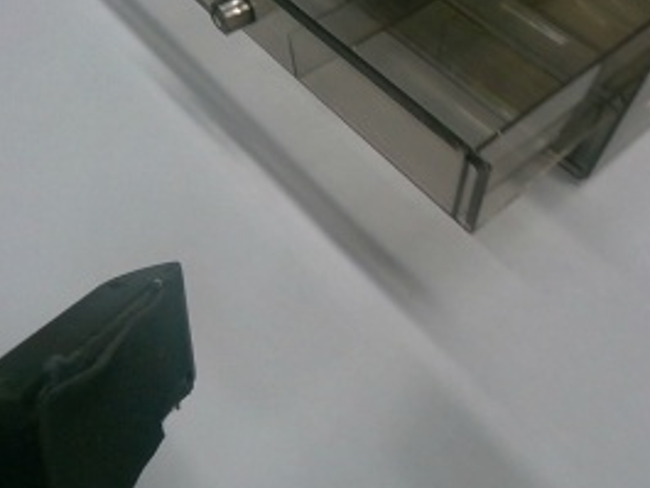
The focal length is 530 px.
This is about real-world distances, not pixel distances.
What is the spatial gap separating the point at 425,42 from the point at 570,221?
0.099 meters

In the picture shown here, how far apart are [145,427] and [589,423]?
12.8 centimetres

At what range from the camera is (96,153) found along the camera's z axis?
0.206m

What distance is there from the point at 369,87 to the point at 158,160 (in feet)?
0.320

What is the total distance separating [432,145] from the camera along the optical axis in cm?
13.1

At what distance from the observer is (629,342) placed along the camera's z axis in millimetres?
160

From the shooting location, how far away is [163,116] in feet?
0.707

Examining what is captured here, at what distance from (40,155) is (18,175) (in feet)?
0.033

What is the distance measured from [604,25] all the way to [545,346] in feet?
0.339

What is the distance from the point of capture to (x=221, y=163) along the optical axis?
0.202m

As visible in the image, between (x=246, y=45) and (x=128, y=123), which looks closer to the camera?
(x=128, y=123)

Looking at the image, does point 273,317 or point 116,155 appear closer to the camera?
point 273,317

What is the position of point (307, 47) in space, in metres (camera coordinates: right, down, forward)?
(-0.004, -0.056, 0.155)

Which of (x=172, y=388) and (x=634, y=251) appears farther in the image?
(x=634, y=251)

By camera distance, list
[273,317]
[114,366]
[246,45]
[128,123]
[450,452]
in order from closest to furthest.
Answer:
1. [114,366]
2. [450,452]
3. [273,317]
4. [128,123]
5. [246,45]

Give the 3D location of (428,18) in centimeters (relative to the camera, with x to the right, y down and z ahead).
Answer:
(4.3, -9.4, 21.8)

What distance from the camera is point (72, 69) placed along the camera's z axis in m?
0.230

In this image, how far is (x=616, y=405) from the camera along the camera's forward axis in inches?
5.91

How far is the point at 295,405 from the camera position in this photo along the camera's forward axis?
6.13 inches

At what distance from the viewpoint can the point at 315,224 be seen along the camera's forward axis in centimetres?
18.7

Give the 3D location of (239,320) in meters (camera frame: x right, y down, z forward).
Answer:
(-0.026, 0.024, 0.170)

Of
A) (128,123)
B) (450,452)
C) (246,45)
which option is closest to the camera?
(450,452)

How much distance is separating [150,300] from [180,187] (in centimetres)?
12.3
